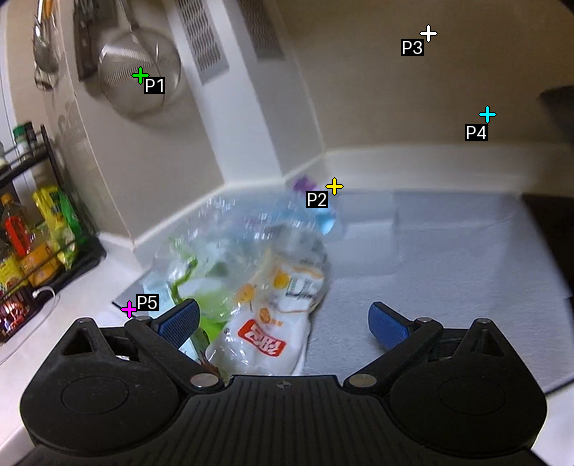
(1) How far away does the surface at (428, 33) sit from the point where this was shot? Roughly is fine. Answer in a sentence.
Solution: The depth is 11 in.
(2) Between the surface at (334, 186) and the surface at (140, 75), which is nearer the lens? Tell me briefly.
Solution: Should be the surface at (140, 75).
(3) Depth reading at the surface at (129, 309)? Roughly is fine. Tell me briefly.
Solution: Depth: 12 in.
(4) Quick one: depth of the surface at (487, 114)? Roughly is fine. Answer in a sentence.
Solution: Its depth is about 12 in.
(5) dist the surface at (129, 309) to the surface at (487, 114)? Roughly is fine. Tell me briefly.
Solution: approx 24 in
